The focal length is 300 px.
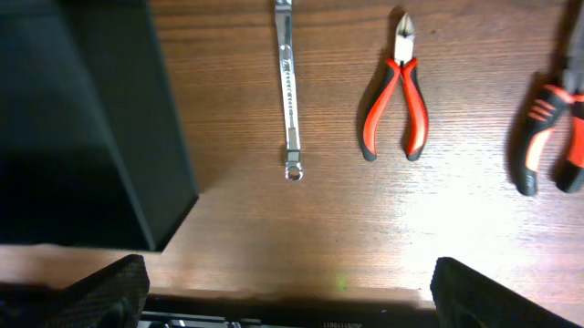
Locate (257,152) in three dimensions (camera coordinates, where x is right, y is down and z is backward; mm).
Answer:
(-29, -9, -273)

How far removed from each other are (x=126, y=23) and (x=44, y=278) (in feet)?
1.35

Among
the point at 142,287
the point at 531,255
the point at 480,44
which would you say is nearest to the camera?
the point at 142,287

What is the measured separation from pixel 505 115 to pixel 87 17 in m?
0.30

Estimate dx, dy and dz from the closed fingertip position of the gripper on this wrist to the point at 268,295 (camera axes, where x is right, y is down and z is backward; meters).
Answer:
(-0.026, 0.131, -0.274)

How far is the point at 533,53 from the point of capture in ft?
0.67

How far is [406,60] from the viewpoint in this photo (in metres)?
0.21

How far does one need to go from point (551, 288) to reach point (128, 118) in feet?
1.41

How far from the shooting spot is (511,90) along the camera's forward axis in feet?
0.72

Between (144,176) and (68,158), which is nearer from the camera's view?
(144,176)

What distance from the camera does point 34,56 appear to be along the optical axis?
25.5 cm

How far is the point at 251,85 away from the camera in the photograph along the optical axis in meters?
0.24

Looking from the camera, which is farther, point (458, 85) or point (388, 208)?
point (388, 208)

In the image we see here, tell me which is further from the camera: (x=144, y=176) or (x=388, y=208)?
(x=388, y=208)

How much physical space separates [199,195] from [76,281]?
10.40 inches

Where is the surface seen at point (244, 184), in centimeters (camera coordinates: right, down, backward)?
(-4.5, 2.1, -29.2)

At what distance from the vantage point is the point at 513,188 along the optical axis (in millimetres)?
256

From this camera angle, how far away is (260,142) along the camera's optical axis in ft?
0.88

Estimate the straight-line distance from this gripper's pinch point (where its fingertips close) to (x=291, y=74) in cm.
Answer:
16.9

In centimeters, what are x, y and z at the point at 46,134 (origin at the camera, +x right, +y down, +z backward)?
(-24.3, -2.8, -29.2)

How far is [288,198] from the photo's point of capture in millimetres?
293

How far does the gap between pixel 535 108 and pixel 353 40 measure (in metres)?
0.14

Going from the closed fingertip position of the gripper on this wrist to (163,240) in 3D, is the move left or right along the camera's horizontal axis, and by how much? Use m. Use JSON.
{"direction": "left", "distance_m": 0.104}

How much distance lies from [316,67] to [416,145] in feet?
0.33

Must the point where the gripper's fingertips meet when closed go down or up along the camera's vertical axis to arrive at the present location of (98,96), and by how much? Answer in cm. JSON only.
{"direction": "up", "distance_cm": 7.6}

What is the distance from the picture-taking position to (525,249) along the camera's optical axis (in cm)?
28.5

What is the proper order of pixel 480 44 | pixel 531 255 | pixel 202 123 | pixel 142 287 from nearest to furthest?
pixel 142 287 < pixel 480 44 < pixel 202 123 < pixel 531 255
